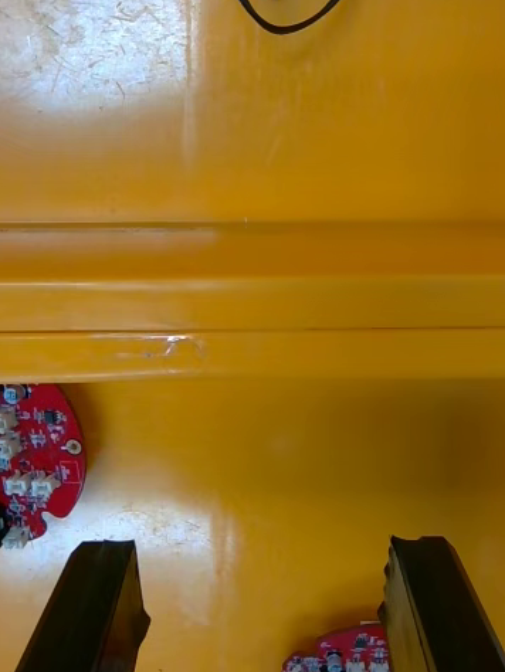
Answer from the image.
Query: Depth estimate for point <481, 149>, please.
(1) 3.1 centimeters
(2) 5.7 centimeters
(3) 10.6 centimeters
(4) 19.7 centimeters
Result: 4
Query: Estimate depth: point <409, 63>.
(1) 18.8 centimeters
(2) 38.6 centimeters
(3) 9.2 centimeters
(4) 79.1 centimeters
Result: 1
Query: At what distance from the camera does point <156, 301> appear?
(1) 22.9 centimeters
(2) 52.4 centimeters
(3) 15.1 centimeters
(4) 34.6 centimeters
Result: 3
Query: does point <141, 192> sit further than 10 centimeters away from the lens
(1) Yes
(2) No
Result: 1
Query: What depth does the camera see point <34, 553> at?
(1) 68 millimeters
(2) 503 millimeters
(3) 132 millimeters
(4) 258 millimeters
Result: 4
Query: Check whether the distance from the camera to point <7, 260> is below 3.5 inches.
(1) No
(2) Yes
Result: 1
